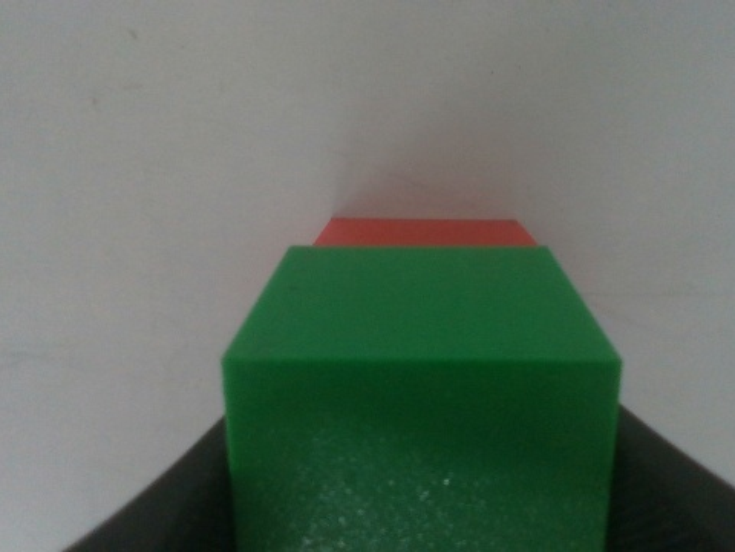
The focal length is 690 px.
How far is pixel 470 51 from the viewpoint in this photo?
17.1 centimetres

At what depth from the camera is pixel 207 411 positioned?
0.638 feet

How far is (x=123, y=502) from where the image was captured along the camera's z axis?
204 mm

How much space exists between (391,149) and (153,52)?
0.063m

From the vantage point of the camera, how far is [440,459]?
0.092 meters

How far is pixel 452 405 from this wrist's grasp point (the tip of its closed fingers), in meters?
0.030

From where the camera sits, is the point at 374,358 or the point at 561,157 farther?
the point at 561,157

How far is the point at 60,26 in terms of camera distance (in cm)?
17.7

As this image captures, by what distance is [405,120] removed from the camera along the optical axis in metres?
0.176

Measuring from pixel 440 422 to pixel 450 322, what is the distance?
0.017 m

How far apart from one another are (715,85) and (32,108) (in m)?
0.171

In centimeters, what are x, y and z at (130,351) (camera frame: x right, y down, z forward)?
(-6.4, 2.1, 19.4)

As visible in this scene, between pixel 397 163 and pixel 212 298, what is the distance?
62 mm

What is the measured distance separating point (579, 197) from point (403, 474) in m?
0.108

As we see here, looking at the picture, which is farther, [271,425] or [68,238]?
[68,238]

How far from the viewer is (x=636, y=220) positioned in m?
0.176

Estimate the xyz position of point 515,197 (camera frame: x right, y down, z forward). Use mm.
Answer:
(38, -20, 178)

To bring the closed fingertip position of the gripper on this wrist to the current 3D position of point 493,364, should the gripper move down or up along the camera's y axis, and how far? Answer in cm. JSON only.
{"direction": "up", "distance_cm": 1.8}

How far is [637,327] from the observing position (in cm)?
18.2

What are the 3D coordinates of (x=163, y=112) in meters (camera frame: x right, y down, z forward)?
(-0.052, -0.041, 0.180)

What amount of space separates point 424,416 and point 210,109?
0.117 metres

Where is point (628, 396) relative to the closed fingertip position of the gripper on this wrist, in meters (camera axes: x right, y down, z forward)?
(0.060, 0.004, 0.068)

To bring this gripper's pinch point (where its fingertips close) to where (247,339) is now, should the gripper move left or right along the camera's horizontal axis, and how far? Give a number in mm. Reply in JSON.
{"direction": "left", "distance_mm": 28}

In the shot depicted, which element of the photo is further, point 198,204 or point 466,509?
point 198,204

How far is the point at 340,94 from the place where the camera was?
0.176 m
